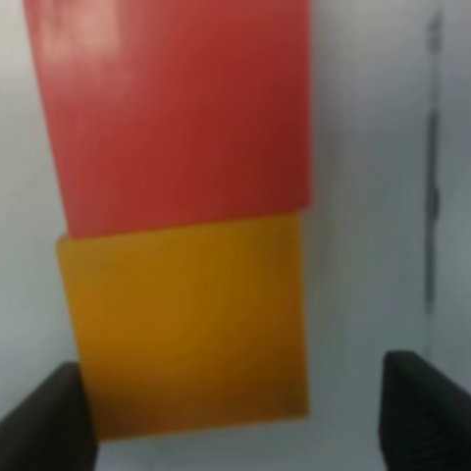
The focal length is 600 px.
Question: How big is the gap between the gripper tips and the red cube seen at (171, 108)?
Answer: 2.3 in

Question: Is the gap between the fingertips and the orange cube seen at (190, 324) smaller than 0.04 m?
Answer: yep

